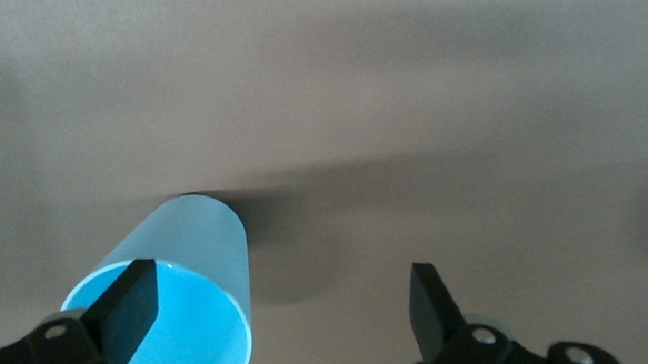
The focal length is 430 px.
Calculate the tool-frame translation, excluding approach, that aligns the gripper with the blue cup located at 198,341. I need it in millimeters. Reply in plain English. Aligning the claw with the blue cup located at 198,341 in the gripper frame takes 45 mm to the left and 48 mm down.
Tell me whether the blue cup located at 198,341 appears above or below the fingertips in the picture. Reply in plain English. In the picture, the blue cup located at 198,341 is below the fingertips.
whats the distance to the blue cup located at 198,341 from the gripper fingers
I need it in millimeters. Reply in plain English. The distance separating the blue cup located at 198,341 from the fingertips is 77 mm.
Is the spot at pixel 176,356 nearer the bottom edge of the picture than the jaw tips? Yes.
